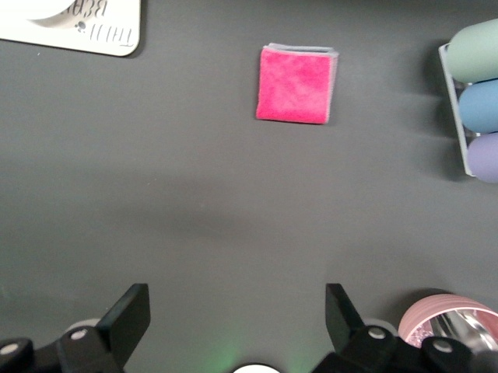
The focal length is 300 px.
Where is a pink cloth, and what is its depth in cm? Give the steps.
Pixel: (296, 74)
Endpoints: (294, 121), (300, 47)
Apparent size = sqrt((300 - 294)**2 + (121 - 47)**2) = 74 px
Actual size ~ 11.9 cm
Distance from the camera = focal length * actual size / apparent size = 300 * 11.9 / 74 = 48.2 cm
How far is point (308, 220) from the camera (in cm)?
56.7
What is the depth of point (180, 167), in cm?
56.4
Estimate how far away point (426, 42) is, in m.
0.471
